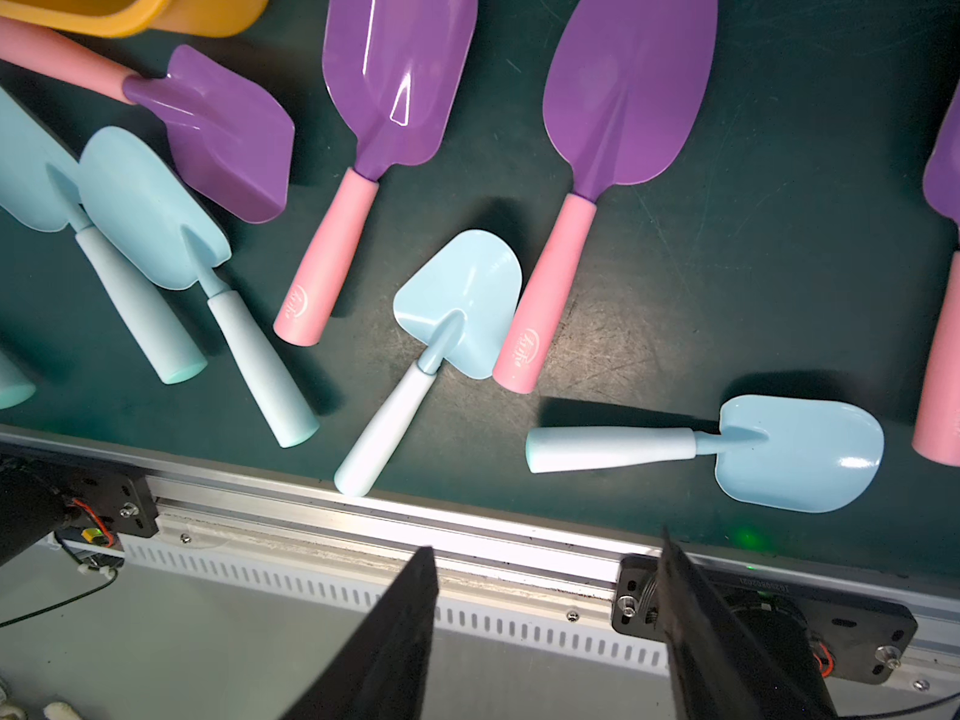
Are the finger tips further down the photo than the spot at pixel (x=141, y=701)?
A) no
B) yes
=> A) no
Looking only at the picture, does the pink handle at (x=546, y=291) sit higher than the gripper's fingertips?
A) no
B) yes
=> B) yes
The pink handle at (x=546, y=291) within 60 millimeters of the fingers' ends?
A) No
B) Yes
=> A) No
